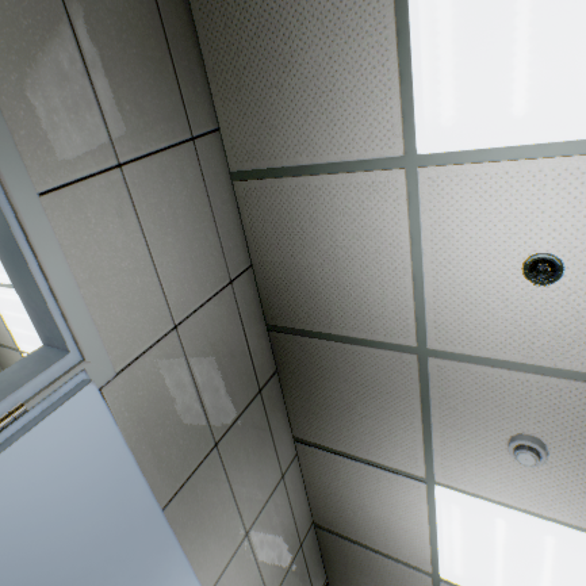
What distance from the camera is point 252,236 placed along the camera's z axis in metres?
2.52

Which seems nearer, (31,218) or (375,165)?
(31,218)

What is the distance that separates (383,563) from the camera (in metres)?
3.54

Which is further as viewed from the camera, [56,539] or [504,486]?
[504,486]

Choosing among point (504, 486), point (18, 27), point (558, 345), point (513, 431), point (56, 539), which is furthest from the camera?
point (504, 486)

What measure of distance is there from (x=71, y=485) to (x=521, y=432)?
2.12 meters

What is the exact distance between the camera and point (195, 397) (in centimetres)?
231

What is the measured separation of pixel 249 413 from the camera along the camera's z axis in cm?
279

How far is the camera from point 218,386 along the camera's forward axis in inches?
97.5

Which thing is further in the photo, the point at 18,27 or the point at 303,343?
the point at 303,343

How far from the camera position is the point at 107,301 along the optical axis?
1.77 meters

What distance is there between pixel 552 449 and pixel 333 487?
5.29ft

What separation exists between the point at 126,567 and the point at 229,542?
1065 millimetres

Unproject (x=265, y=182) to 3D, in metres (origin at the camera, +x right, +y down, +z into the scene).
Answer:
(-0.15, -0.59, 2.29)

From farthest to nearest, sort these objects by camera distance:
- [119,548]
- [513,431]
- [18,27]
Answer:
[513,431] → [119,548] → [18,27]

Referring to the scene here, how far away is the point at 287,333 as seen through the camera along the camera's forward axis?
9.15 feet

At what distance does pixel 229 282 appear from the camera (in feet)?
8.14

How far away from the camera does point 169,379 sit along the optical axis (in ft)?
6.99

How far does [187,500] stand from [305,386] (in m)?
1.03

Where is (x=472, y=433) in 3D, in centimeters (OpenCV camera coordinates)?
(96, 76, 248)

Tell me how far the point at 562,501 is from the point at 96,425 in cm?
236

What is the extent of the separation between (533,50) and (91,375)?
2012mm

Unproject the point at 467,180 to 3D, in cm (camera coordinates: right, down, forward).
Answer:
(70, -46, 184)
